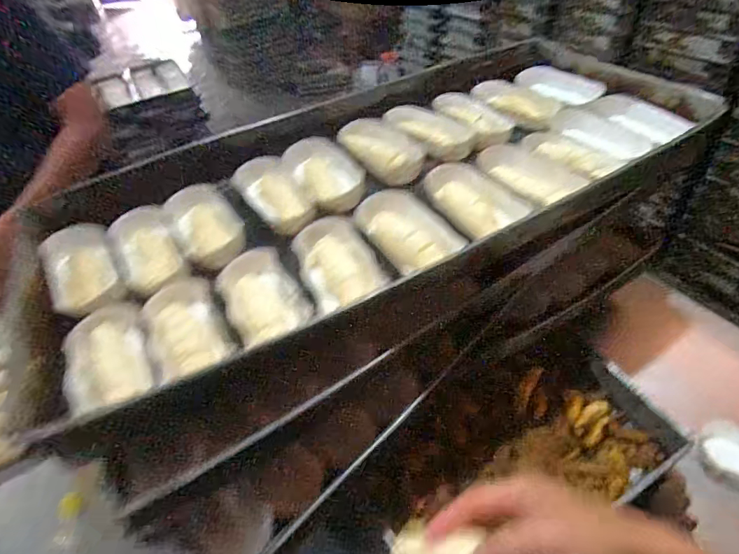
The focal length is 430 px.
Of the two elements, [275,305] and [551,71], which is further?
[551,71]

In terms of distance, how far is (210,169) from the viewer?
2.024ft

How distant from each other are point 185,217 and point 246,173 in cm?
10.4

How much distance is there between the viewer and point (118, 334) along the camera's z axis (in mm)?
447

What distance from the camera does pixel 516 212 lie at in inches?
18.23

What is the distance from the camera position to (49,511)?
61.1 cm

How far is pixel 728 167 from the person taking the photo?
144.3 centimetres

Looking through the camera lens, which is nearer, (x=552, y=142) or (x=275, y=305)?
(x=275, y=305)

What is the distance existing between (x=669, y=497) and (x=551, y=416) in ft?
0.51

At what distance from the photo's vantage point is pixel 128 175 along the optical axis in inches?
23.41

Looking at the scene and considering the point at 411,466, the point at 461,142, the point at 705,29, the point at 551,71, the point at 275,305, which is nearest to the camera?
the point at 275,305

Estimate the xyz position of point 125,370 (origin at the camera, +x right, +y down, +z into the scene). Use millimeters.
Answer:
(-225, 87, 417)

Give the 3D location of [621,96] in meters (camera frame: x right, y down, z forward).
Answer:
(0.364, -0.260, 0.601)

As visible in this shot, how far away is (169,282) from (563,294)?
1.674ft

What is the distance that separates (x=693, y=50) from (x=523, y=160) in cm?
124.6

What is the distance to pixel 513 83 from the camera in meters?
0.71

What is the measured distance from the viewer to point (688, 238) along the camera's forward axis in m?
1.66

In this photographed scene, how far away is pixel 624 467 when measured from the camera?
1.710ft

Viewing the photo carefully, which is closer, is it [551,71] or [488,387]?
[488,387]

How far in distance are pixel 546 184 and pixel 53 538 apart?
76.4cm

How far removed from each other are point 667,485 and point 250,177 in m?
0.65

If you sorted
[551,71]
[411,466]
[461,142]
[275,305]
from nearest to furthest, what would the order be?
[275,305], [411,466], [461,142], [551,71]

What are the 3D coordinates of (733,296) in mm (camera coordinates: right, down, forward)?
(1456, 76, 1636)
